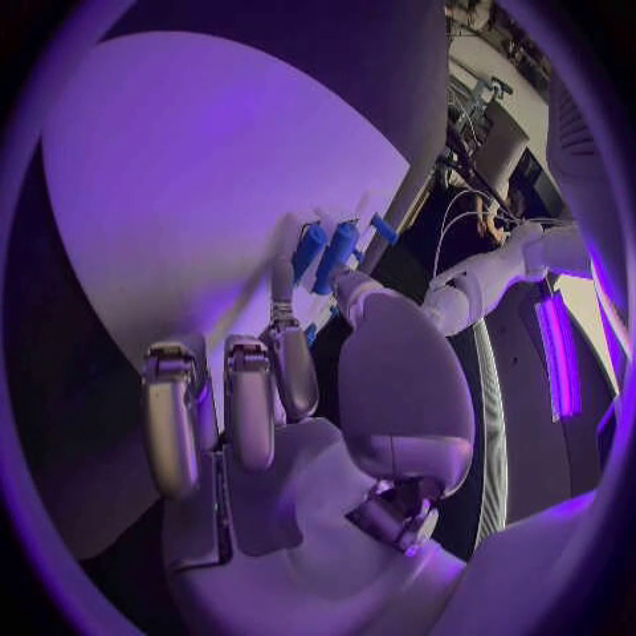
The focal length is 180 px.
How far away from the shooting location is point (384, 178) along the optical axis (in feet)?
0.623

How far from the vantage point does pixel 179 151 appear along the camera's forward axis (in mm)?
40

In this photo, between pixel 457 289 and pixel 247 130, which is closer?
pixel 247 130

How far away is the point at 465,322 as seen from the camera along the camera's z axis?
0.907 feet

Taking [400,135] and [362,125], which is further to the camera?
[400,135]

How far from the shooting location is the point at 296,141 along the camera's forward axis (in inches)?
2.94

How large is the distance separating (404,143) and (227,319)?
0.265 m

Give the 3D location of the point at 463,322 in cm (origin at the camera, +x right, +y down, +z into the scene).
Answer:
(29.2, 0.8, 27.5)

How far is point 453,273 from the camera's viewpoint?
30.8 centimetres

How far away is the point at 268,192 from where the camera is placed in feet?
0.276

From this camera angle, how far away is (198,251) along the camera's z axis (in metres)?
0.071

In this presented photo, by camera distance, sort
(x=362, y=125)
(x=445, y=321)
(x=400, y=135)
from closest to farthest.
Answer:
(x=362, y=125)
(x=400, y=135)
(x=445, y=321)

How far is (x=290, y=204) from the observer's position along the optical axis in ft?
0.339

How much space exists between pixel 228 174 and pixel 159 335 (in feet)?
0.245

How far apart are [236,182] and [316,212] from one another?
75mm

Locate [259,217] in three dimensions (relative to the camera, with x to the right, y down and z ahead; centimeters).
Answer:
(-3.0, -4.4, 9.0)

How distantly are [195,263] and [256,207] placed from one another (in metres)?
0.038

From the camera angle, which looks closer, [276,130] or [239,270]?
[276,130]

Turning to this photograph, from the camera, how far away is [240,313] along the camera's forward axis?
0.131 meters

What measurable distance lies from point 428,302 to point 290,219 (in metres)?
0.322

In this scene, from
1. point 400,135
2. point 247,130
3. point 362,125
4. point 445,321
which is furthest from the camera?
point 445,321

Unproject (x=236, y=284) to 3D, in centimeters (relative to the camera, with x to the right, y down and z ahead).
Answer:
(-4.9, -1.7, 10.8)

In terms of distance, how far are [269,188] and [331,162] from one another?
0.052 m
